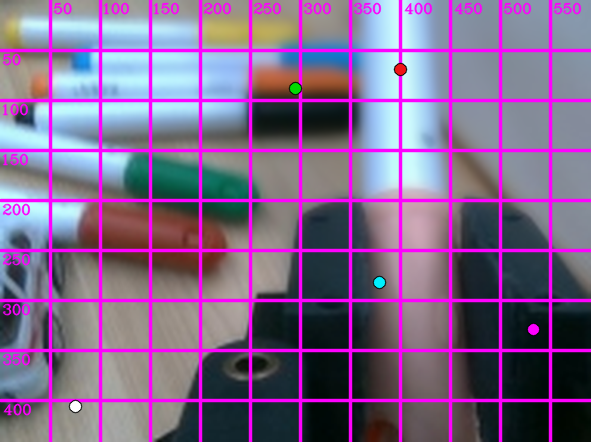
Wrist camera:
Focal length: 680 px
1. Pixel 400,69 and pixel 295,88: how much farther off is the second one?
6 inches.
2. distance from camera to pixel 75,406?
8 inches.
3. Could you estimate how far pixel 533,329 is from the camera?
3 inches.
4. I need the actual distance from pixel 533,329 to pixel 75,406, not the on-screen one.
6 inches.
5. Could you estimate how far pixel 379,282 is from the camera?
4 inches.
